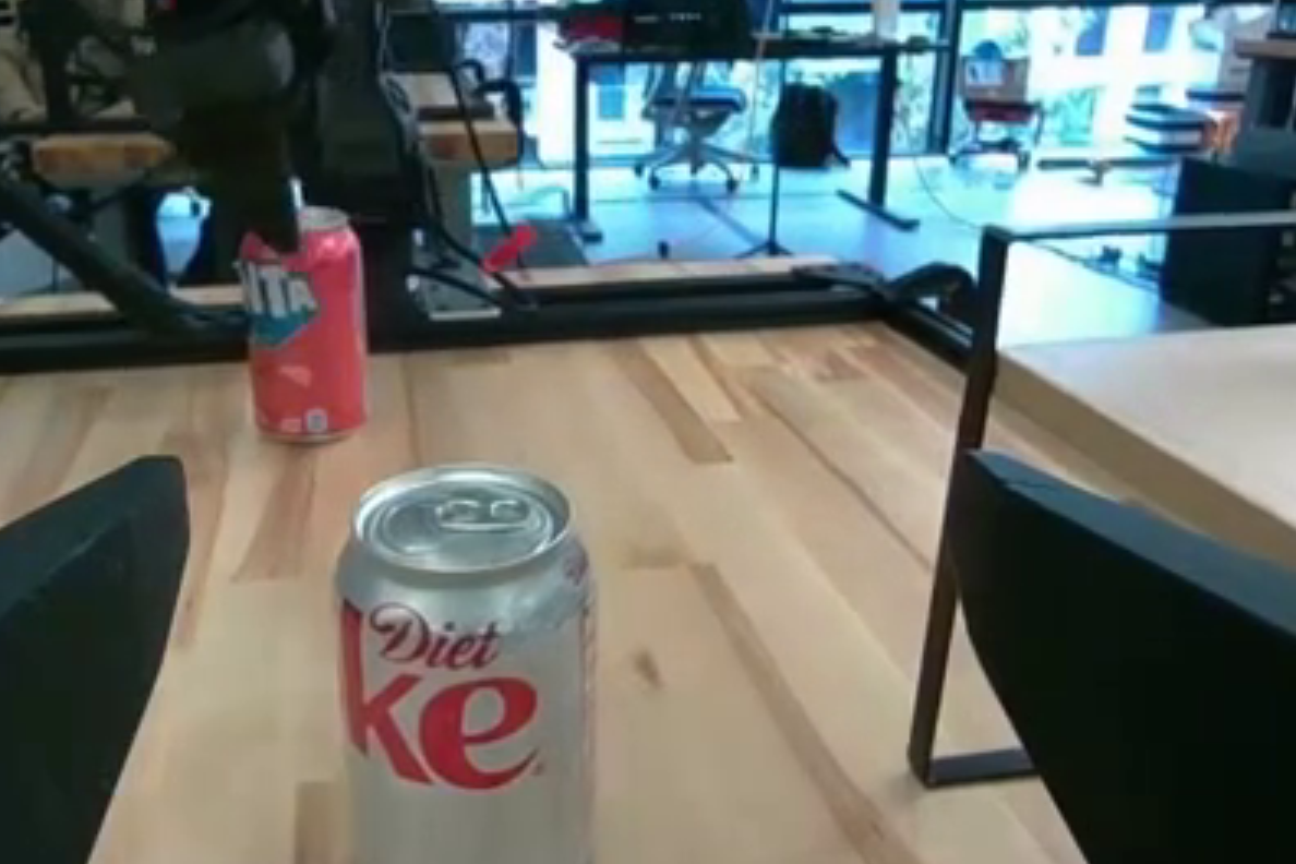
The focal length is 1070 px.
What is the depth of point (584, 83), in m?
3.564
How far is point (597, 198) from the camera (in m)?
3.792
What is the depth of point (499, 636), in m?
0.232
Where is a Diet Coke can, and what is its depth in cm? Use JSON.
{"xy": [466, 666], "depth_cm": 23.1}
